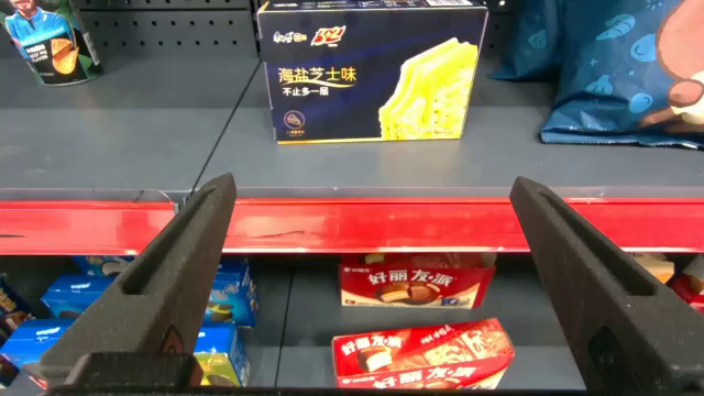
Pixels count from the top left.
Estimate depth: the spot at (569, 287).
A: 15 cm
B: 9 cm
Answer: B
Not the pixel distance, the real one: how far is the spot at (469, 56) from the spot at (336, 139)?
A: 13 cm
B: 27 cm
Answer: A
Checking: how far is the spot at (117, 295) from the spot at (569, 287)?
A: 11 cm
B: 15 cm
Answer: A
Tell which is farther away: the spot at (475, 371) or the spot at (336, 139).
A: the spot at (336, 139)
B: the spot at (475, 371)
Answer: B
